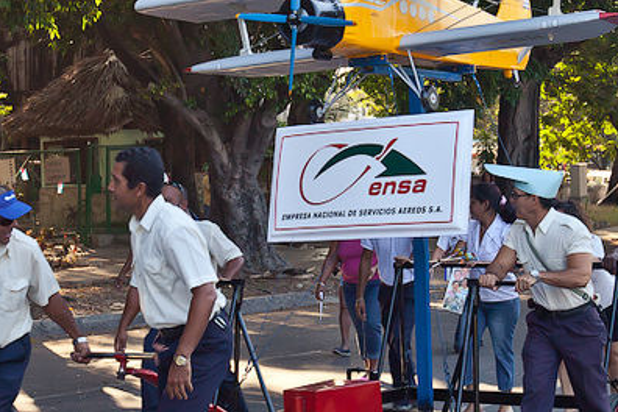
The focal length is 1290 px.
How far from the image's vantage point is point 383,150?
7694mm

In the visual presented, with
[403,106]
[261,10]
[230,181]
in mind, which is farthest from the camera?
[230,181]

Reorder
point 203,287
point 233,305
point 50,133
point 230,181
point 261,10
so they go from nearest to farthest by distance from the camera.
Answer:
point 203,287 < point 233,305 < point 261,10 < point 230,181 < point 50,133

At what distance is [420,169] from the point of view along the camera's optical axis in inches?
297

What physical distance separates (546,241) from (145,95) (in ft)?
43.1

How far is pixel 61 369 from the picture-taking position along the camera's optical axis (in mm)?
12505

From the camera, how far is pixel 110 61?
2816 centimetres

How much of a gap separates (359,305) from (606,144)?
107 feet

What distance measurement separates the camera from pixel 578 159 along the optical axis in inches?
1634

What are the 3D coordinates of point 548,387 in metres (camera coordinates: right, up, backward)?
(1.34, -1.01, -7.33)

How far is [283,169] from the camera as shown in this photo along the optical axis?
26.1ft

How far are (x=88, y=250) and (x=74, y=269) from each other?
357 cm

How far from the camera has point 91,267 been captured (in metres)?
21.6

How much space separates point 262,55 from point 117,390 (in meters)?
3.47

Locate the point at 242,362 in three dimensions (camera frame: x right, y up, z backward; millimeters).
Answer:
(-601, -1411, -11682)

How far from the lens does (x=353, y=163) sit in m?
7.78

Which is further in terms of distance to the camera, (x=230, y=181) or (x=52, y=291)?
(x=230, y=181)

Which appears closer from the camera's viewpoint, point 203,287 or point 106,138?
point 203,287

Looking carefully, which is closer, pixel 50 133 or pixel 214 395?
pixel 214 395

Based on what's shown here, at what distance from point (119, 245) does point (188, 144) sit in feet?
8.19

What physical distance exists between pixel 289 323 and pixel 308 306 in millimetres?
1821

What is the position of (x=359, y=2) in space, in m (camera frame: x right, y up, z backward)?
(0.34, 1.36, -8.55)

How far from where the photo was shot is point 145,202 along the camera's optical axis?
600 cm
